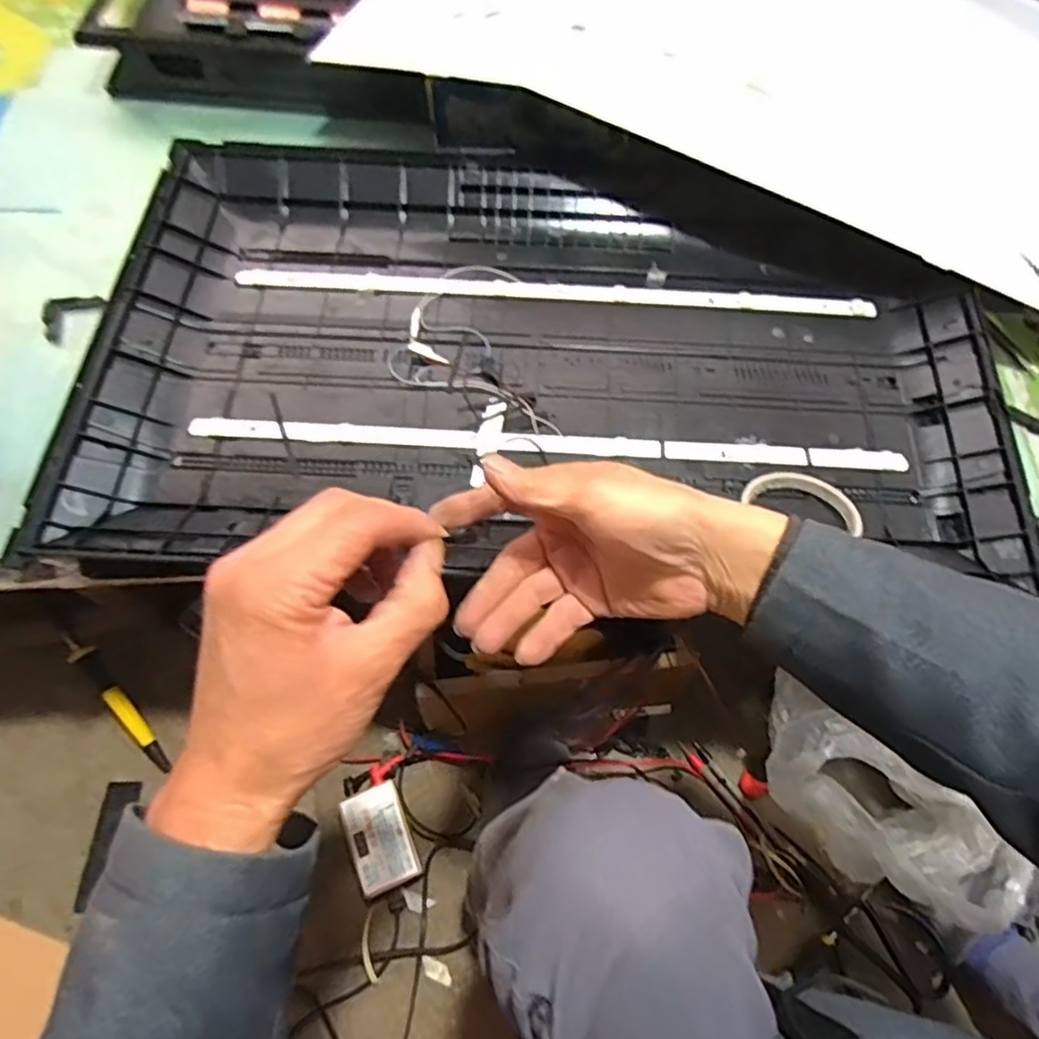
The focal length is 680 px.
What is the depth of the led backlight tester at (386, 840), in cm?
67.7
